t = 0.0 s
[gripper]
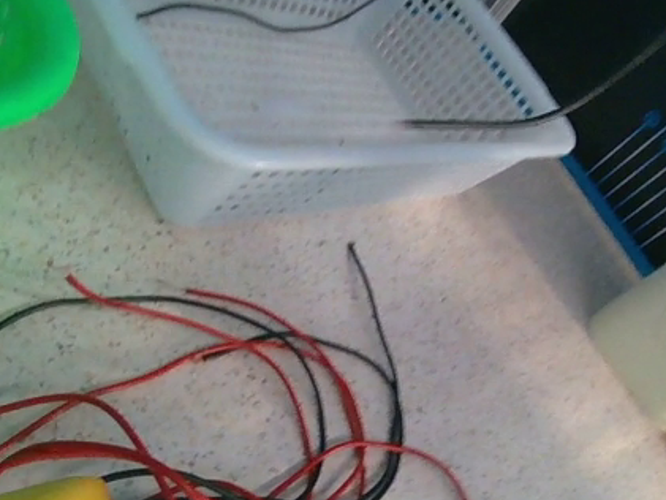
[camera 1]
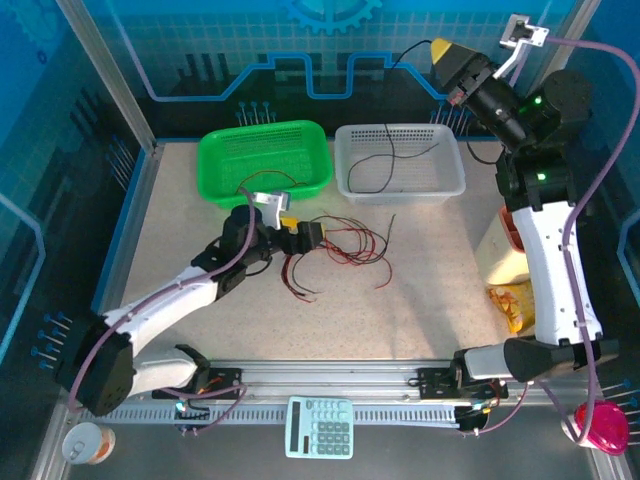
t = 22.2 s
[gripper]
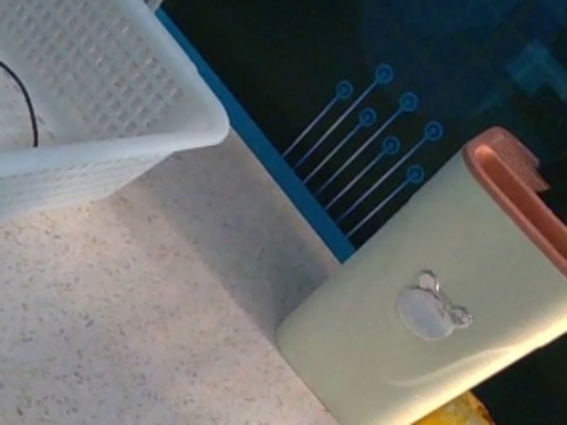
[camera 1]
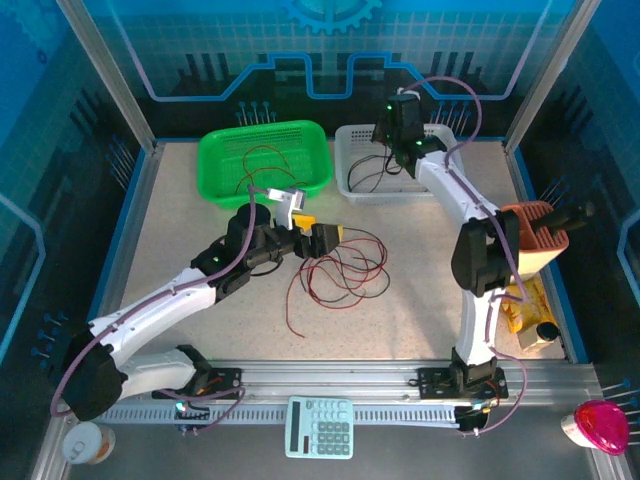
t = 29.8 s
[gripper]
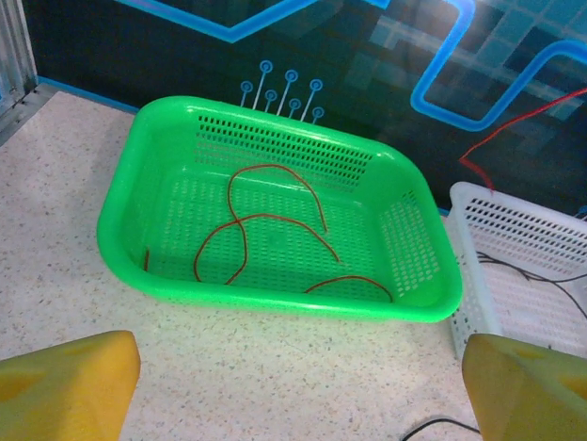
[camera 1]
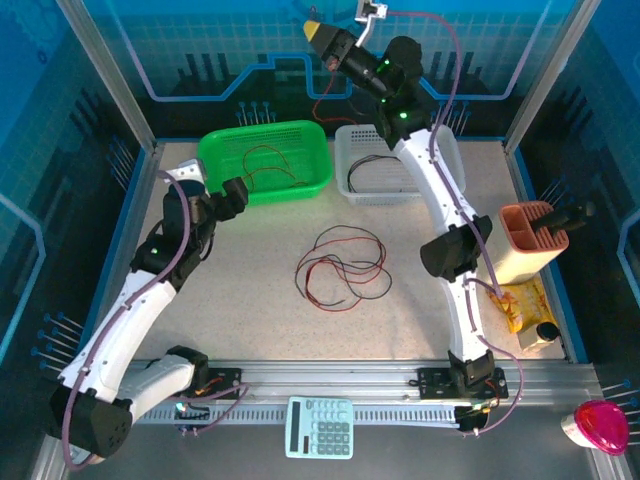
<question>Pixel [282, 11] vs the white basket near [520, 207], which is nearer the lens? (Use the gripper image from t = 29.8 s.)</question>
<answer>Pixel [282, 11].</answer>
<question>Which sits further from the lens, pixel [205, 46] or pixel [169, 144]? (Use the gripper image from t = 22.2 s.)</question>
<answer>Pixel [205, 46].</answer>
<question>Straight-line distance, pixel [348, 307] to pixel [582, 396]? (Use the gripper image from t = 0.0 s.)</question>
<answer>21.4 centimeters.</answer>
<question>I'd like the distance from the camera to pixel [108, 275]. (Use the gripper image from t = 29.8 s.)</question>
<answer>38.0 centimeters.</answer>
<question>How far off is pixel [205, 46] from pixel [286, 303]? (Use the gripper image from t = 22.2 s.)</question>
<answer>35.9 centimeters.</answer>
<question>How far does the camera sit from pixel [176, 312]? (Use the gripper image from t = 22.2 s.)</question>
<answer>51.0 centimeters.</answer>
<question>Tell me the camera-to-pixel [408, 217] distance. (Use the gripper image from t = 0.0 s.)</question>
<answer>48.6 centimeters.</answer>
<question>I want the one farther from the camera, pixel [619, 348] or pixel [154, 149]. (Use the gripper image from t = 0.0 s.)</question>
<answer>Pixel [619, 348].</answer>
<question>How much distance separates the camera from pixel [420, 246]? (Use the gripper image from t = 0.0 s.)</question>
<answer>47.3 centimeters.</answer>
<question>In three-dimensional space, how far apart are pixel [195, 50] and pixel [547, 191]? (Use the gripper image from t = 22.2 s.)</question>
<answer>46.2 centimeters.</answer>
